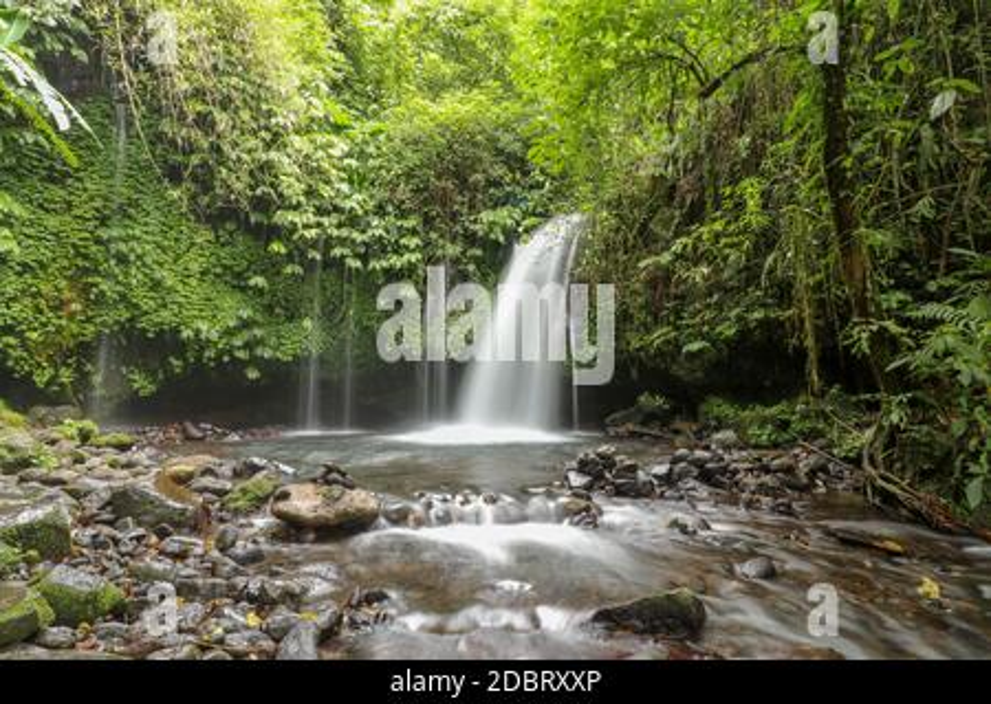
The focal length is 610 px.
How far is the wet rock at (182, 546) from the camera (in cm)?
364.9
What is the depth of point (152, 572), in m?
3.221
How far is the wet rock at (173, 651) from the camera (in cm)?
240.7
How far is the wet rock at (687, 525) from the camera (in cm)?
432.4
